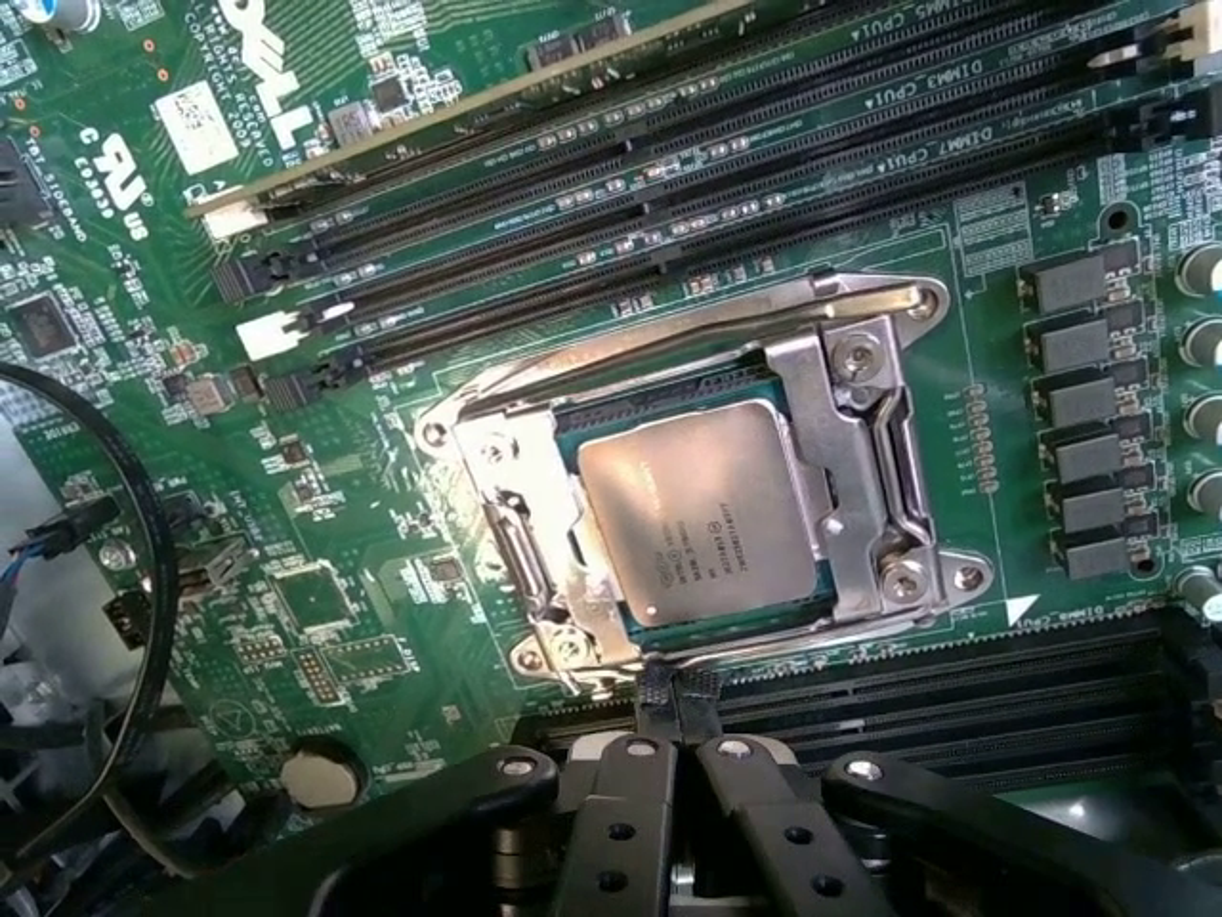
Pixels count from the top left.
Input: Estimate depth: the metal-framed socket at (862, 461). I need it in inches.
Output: 5.4in
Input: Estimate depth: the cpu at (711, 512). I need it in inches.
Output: 5.6in
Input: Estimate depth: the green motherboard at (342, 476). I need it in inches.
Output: 6.3in
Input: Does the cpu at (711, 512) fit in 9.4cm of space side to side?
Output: Yes
